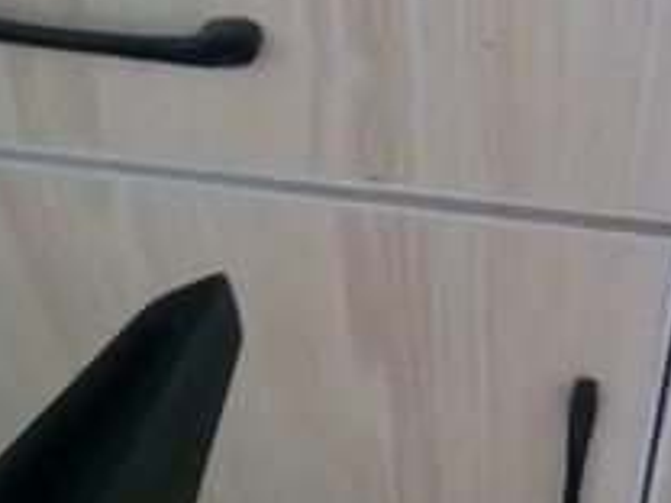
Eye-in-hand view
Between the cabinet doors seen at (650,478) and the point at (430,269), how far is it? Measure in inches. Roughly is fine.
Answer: 8 in
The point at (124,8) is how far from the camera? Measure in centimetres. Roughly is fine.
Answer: 41 cm
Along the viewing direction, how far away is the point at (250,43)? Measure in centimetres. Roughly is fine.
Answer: 40 cm
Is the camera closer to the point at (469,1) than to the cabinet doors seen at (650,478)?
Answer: yep
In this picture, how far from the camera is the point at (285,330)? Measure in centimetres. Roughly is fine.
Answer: 52 cm
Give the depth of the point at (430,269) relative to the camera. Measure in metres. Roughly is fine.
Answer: 0.47 m
